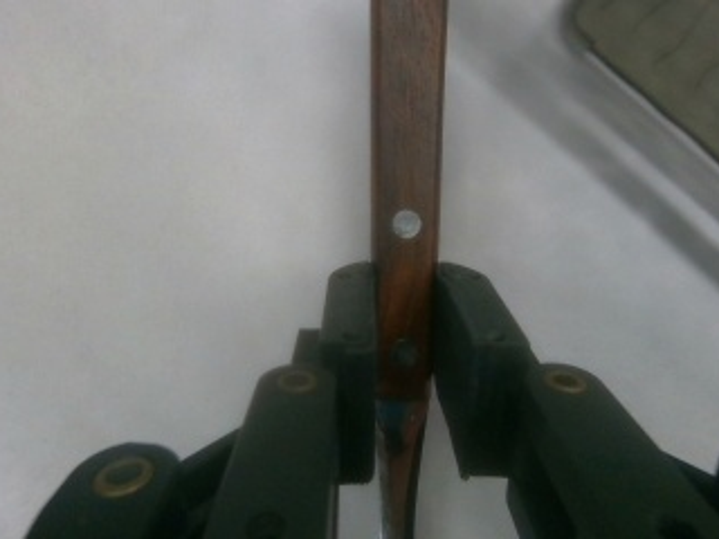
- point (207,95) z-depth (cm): 13.2
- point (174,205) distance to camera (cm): 13.0
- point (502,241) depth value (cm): 12.5
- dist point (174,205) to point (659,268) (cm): 12.6
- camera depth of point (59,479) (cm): 12.6
